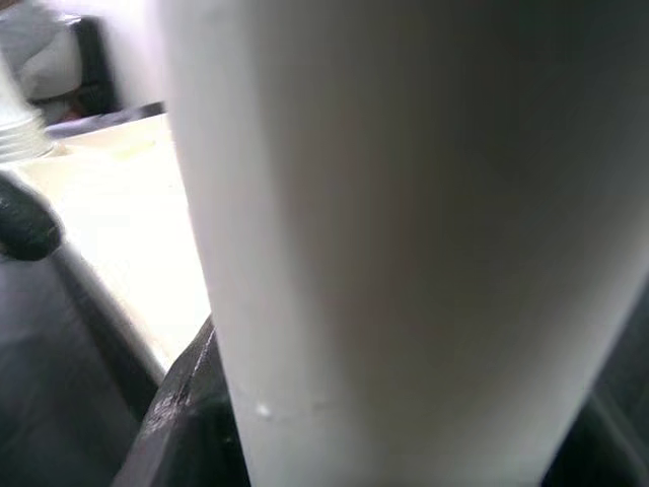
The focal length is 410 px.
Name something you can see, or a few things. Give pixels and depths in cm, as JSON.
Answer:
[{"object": "leg", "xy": [406, 203], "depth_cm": 4.8}]

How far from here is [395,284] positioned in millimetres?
53

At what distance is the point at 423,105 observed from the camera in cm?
4.4

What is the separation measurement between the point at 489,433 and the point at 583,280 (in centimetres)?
2.7

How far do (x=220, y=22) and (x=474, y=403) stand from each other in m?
0.061

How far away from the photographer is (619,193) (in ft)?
0.165

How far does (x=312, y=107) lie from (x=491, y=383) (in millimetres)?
45

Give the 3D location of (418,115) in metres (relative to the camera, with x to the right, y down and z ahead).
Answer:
(0.010, -0.013, 0.045)

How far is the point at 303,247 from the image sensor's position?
5.4 centimetres

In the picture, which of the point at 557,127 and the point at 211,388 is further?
the point at 211,388

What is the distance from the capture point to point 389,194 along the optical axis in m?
0.048

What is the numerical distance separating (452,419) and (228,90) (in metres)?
0.056

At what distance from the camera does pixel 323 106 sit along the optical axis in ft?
0.152

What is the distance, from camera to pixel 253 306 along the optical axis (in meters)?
0.063

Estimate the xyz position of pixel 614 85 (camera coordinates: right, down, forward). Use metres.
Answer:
(0.031, -0.016, 0.044)

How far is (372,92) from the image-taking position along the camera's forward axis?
45mm
